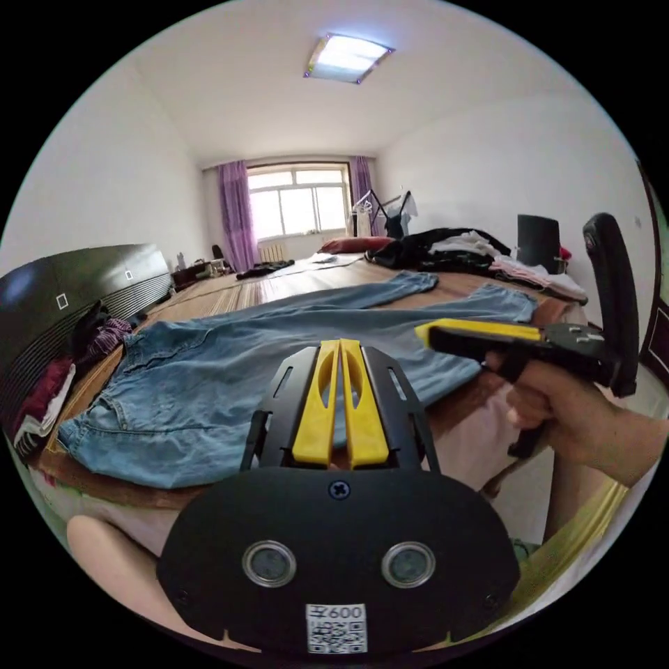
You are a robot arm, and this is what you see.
depth of pixel [372, 467]
Reply in plain English. -> 6.2 centimeters, roughly.
camera to pixel [463, 392] distance pls
Reply in plain English. -> Roughly 24.0 centimeters from the viewpoint.
Which lies at a shorter distance from the camera: pixel [321, 281] or pixel [275, 182]? Reply in plain English. -> Going with pixel [321, 281].
How much further away from here is pixel [391, 203] than pixel [336, 319]? Reply in plain English. -> Close to 281.0 centimeters.
distance from camera to pixel [386, 449]? Reply in plain English. -> Looks like 6.5 centimeters.
